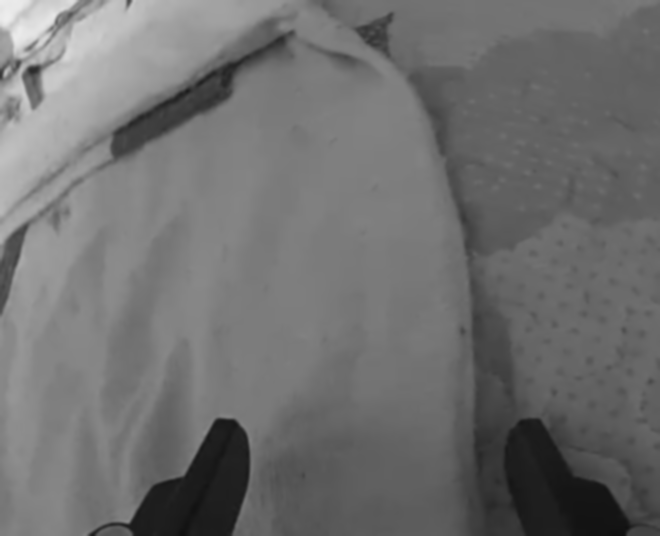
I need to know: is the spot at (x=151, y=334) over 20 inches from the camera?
no
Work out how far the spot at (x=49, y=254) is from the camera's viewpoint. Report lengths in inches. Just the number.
9.4
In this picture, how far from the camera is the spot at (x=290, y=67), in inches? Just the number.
8.8
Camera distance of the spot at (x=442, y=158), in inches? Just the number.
6.5
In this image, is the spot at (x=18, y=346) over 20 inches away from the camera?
no
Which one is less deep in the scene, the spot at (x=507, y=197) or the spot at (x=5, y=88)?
spot at (x=507, y=197)
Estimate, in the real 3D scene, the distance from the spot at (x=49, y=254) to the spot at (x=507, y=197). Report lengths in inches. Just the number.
8.0
